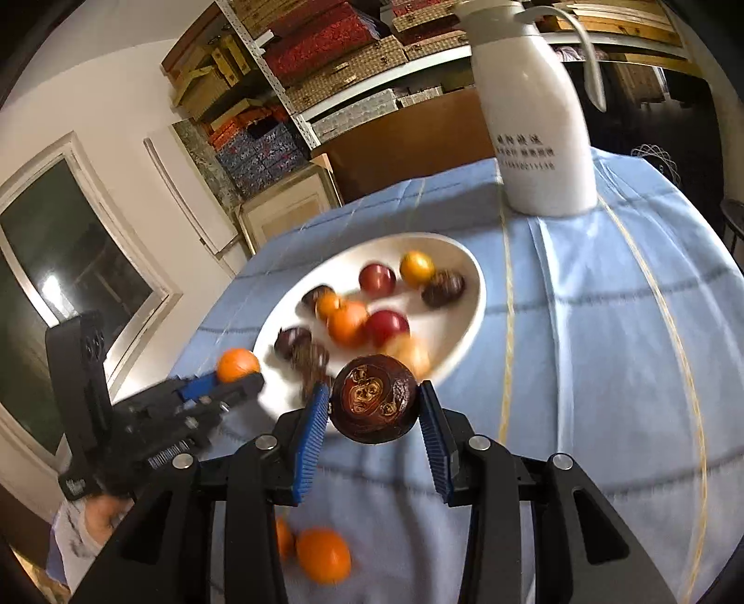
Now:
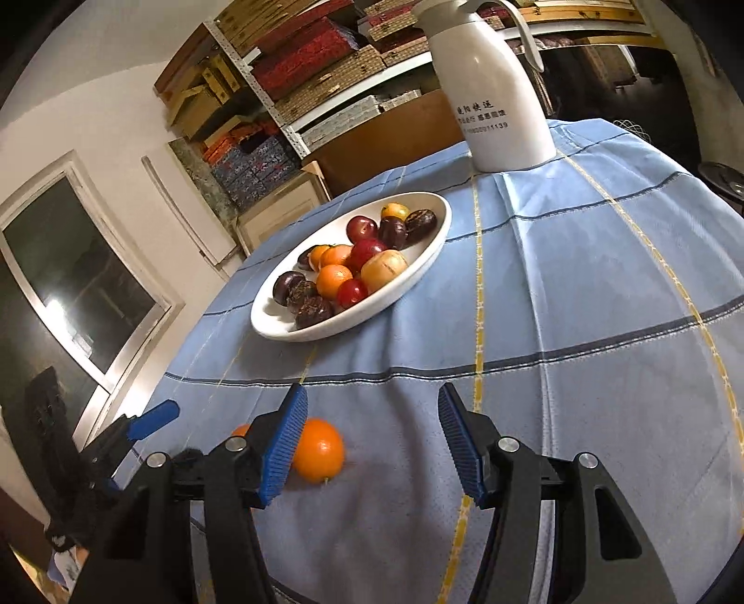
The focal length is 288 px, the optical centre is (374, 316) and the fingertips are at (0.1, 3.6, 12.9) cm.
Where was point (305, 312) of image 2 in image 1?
[310, 386]
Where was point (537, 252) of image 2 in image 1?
[573, 354]
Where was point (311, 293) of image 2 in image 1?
[318, 360]
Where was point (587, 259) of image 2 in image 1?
[622, 374]
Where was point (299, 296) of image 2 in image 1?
[303, 362]
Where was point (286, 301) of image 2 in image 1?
[289, 360]
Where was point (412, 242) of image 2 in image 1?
[435, 307]
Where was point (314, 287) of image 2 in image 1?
[320, 351]
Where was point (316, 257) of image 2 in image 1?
[324, 310]
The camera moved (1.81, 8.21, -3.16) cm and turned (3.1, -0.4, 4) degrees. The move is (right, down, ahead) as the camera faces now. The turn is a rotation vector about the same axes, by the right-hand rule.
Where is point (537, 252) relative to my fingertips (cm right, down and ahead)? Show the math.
Match in image 1: (573, 354)
Lens distortion: too large to triangulate
Depth by eye ~ 20.6 cm
Right of the camera ~ 13.6 cm
Down from the camera ~ -5.3 cm
From the fingertips = (right, down, depth) - fingertips = (13.6, -5.3, 20.6) - (0.1, 3.6, 12.9) = (13.5, -8.9, 7.7) cm
Between the fingers? no
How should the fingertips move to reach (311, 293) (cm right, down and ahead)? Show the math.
Match in image 1: (318, 360)
Lens distortion: small
Without the rotation = (318, 360) rotated by (-3.1, 0.4, -4) degrees = (323, 380)
Disparity in y = 380 - 293 = 87 px
Pixels from centre = 380 - 316 = 64 px
Depth = (focal length * move down - pixels from centre * move ahead) / disparity = (288 * 8.21 - 64 * (-3.16)) / 87 = (2364.48 - (-202.24)) / 87 = 2566.72 / 87 = 29.5 cm
Right of the camera = (x - centre x) * depth / focal length = (311 - 374) * 29.5 / 288 = -6.5 cm
Down from the camera = (y - centre y) * depth / focal length = (293 - 316) * 29.5 / 288 = -2.4 cm
From the fingertips = (right, down, depth) - fingertips = (-6.5, -2.4, 29.5) - (0.1, 3.6, 12.9) = (-6.6, -6.0, 16.6) cm
Between the fingers? no
